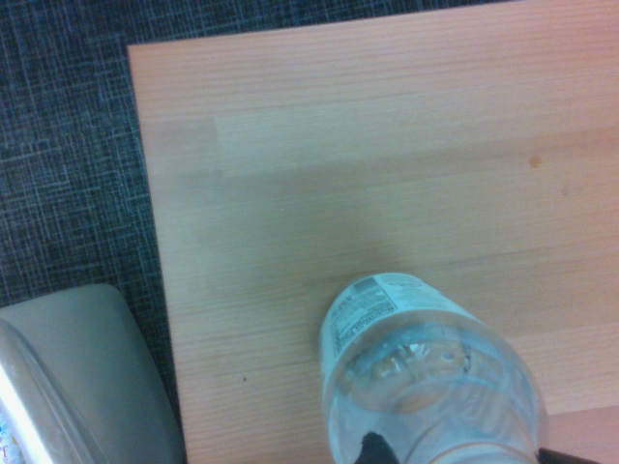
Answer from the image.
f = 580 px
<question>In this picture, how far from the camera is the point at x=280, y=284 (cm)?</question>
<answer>30 cm</answer>
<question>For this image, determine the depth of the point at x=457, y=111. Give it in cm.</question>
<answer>30 cm</answer>
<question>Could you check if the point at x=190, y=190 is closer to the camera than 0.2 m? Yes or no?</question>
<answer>no</answer>
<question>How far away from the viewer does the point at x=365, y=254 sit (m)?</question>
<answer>0.31 m</answer>
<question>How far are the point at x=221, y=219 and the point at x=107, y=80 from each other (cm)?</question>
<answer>55 cm</answer>
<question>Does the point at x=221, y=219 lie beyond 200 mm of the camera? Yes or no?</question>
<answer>yes</answer>
